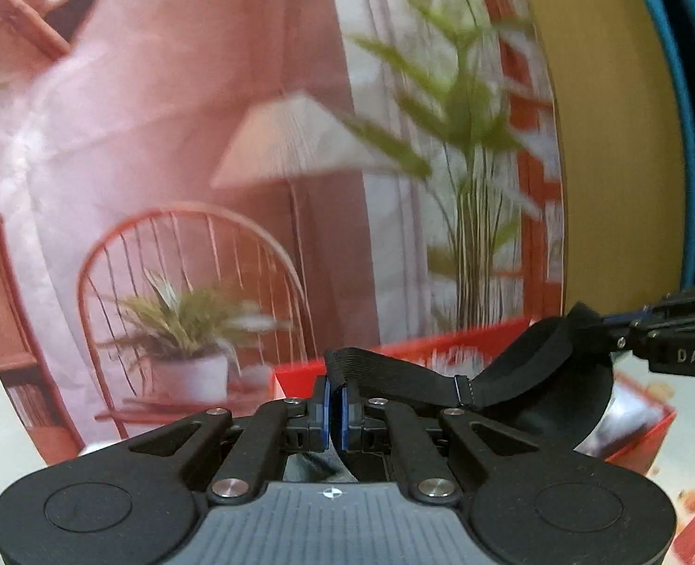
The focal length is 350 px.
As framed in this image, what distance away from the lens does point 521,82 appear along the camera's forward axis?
486 mm

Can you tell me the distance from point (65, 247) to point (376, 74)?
0.574 metres

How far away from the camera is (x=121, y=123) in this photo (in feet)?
1.360

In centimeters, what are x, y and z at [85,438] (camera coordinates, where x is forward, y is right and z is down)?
(53.2, -55.5, 32.5)

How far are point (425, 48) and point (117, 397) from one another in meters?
0.813

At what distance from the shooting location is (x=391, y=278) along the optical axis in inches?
21.64

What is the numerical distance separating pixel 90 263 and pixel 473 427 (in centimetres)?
59.5

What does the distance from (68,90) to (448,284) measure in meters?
0.737

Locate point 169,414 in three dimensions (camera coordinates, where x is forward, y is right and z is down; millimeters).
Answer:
(549, -326, 240)

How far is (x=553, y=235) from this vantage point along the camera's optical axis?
569 millimetres

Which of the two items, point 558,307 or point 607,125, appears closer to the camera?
point 607,125

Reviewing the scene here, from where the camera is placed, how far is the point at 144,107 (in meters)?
0.416

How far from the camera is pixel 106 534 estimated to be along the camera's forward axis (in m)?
0.035

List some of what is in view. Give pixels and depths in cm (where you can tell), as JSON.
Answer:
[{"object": "black sleep mask", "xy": [550, 374]}, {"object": "ribbed elastic strap", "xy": [401, 374], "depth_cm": 15.4}, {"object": "open red box", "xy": [433, 355], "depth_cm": 35.6}, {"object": "printed backdrop", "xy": [199, 173], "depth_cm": 45.9}]

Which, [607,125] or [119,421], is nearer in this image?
[607,125]

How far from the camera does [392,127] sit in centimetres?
48.6

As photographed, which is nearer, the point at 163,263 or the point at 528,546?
the point at 528,546

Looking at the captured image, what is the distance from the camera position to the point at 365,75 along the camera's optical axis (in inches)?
18.00
